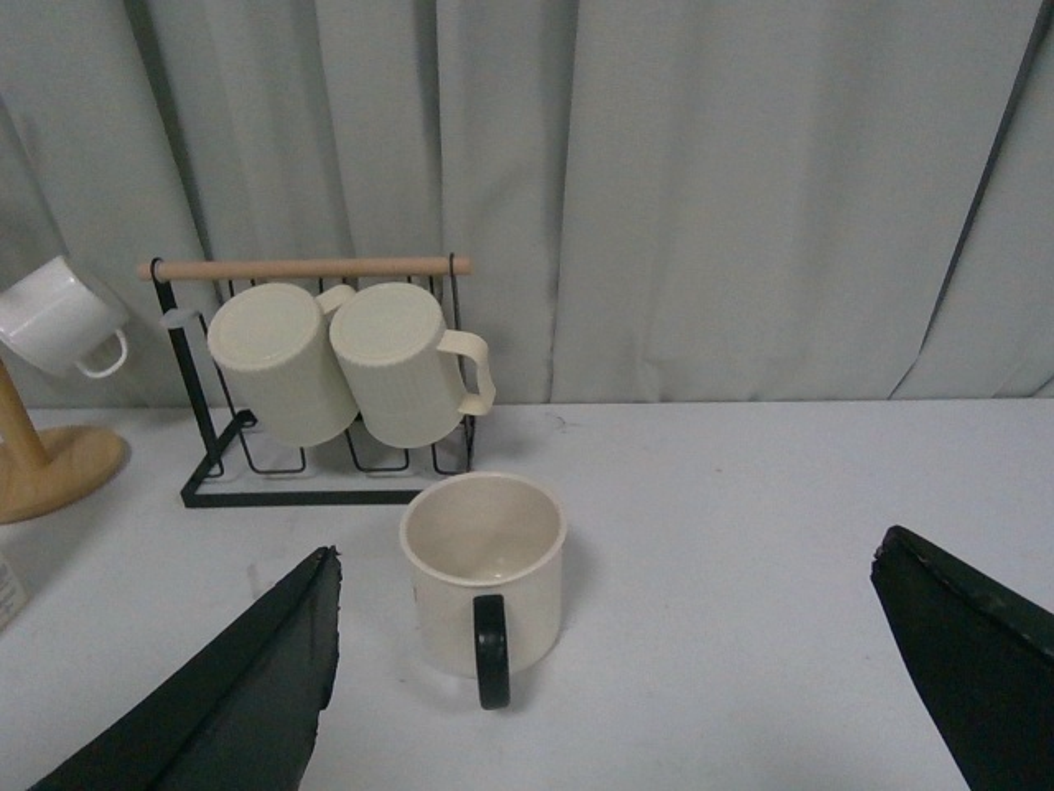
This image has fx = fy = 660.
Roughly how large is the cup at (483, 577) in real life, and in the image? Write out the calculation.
Actual span ≈ 13.3 cm
Edge pixels: (483, 473), (483, 707)
Apparent span = 707 − 473 = 234 px
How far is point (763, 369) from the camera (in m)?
0.609
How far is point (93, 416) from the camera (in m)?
0.628
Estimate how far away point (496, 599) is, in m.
0.332
